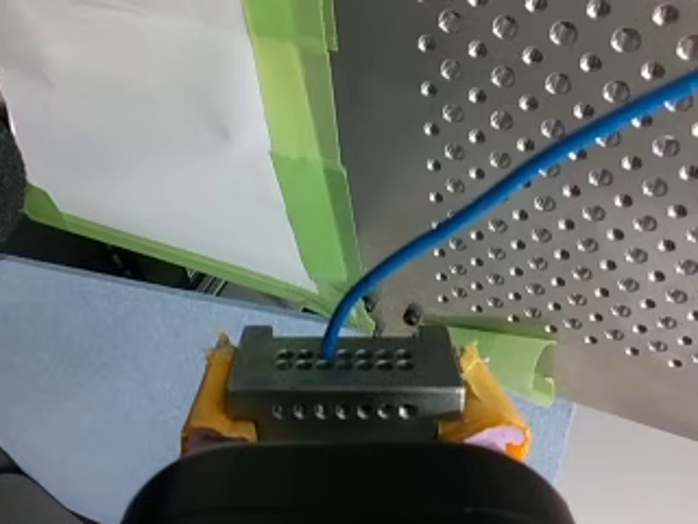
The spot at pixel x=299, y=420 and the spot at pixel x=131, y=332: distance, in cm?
About 46.5 centimeters
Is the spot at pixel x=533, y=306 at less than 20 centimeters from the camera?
No
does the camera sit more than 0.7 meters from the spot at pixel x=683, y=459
No
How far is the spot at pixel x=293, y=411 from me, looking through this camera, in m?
About 0.116 meters
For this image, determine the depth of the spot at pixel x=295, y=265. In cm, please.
About 43.5 centimeters
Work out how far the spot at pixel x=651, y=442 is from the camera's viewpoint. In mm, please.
About 429 millimeters
